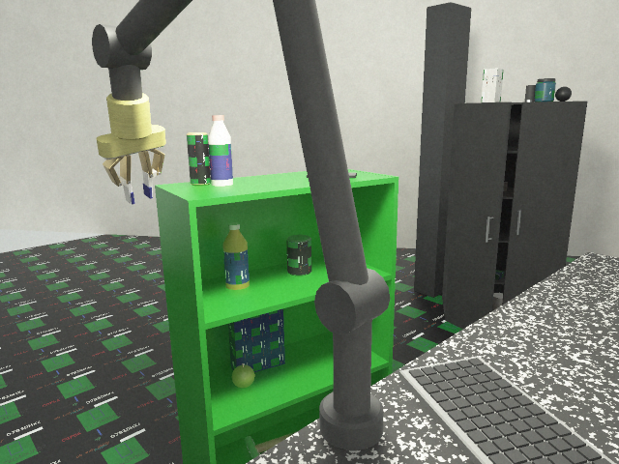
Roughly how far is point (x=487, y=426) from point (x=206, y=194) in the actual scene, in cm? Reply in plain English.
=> Roughly 75.1 centimeters in a straight line.
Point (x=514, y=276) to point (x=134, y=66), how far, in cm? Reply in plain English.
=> Straight line: 207.9 centimeters.
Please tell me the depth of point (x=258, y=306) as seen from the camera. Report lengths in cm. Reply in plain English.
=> The camera is 113.9 centimeters from point (x=258, y=306).
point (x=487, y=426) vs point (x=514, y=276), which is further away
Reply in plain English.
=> I'd go with point (x=514, y=276).
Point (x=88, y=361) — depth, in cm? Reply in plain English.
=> 204.4 centimeters.
